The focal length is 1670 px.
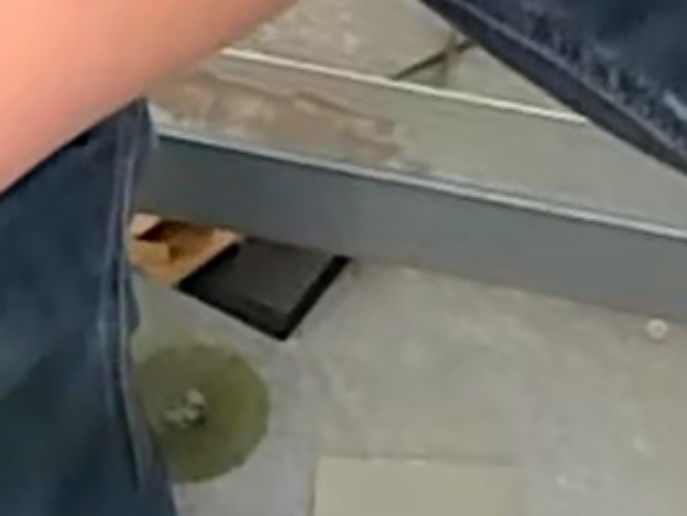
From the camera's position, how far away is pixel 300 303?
1310mm

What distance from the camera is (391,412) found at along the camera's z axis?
126.8 cm

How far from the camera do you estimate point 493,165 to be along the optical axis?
988mm

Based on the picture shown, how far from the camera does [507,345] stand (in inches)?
51.73

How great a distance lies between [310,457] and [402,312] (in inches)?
6.10

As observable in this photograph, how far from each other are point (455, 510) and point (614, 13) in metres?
0.974

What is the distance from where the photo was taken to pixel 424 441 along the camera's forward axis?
1252 millimetres

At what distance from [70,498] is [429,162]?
0.293 metres

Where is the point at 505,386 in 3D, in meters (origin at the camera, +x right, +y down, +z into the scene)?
(0.125, 0.099, 1.291)

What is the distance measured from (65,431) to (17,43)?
53.1cm

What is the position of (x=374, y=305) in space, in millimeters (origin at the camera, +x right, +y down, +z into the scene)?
(25, 38, 1327)

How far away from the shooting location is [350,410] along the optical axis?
1.268m

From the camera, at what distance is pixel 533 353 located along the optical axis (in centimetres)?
131.0

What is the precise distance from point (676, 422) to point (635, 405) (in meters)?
0.033

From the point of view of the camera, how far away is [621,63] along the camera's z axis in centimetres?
27.1

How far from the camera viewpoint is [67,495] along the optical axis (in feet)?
2.767

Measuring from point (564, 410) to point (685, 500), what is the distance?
0.114m

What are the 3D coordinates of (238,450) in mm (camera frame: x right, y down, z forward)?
(-71, 132, 1144)
